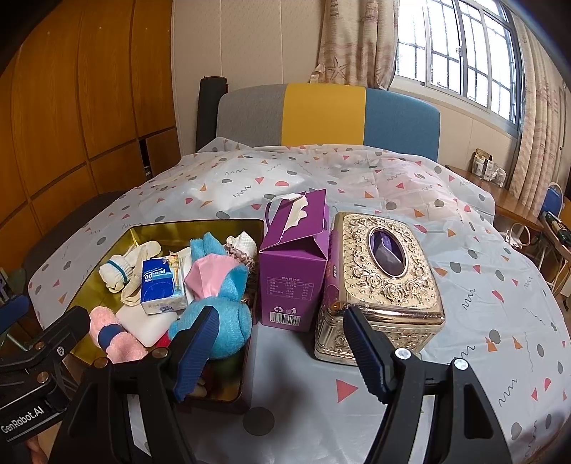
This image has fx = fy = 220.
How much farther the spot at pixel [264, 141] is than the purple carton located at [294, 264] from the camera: 77.6 centimeters.
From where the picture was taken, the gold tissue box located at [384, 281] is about 17.8 centimeters away.
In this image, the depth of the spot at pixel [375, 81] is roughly 76.8 centimeters.
